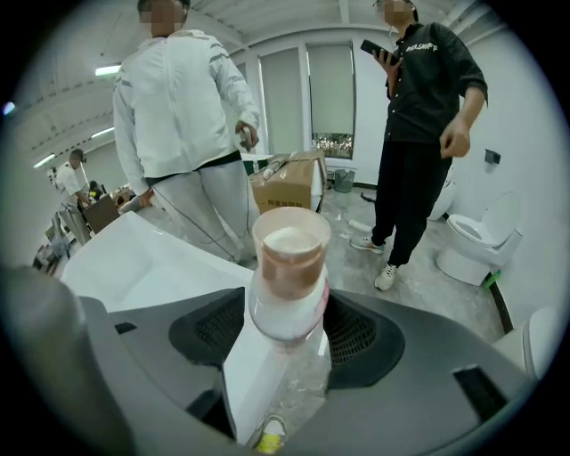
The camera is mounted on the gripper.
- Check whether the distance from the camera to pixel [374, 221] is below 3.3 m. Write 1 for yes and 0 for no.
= 1
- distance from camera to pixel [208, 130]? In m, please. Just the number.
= 0.372
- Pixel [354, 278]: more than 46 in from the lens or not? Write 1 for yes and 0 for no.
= 0
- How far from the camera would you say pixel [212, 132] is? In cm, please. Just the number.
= 38.4
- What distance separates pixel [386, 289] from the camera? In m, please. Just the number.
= 0.742
